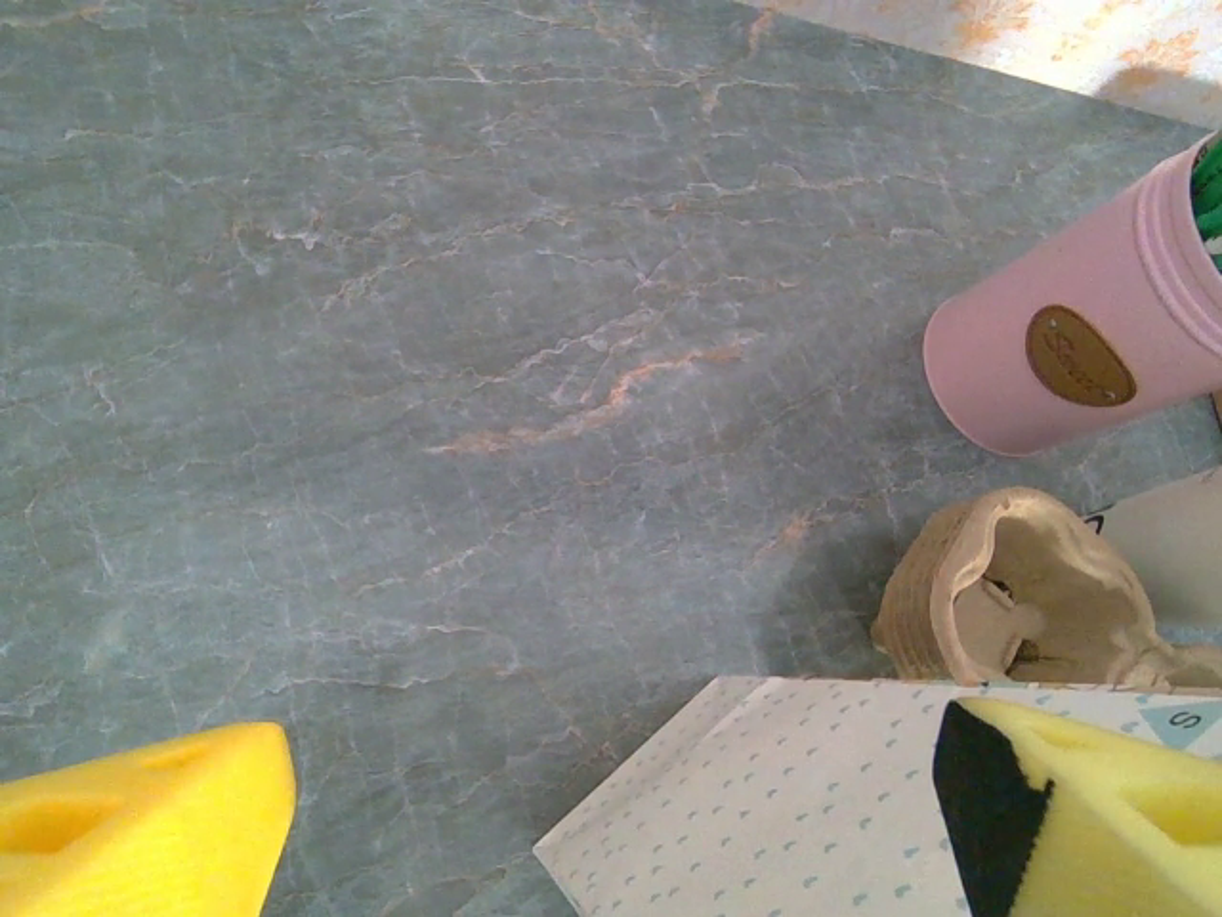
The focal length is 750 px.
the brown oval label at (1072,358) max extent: 5 cm
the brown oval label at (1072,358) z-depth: 35 cm
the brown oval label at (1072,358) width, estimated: 4 cm
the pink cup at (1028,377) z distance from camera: 38 cm
